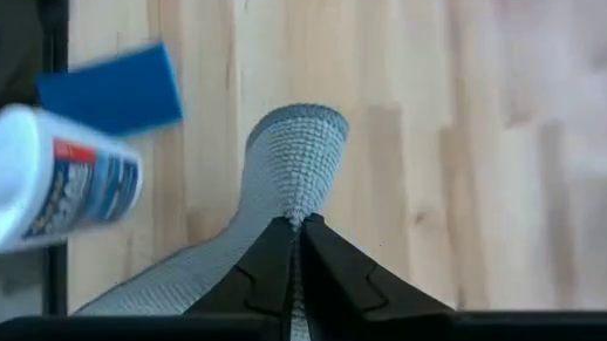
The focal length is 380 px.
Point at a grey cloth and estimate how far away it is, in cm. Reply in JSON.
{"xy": [299, 135], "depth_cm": 12.1}
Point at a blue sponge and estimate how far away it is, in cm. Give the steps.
Pixel: (117, 95)
Edge pixels: (56, 113), (175, 81)
Apparent span = √((175 - 56)² + (113 - 81)²) = 123 px
Real span ≈ 9.9 cm
Depth = focal length · real span / apparent span = 380 · 9.9 / 123 = 30.6 cm
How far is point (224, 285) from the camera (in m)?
0.067
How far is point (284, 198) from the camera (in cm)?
11.1
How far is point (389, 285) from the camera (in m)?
0.067
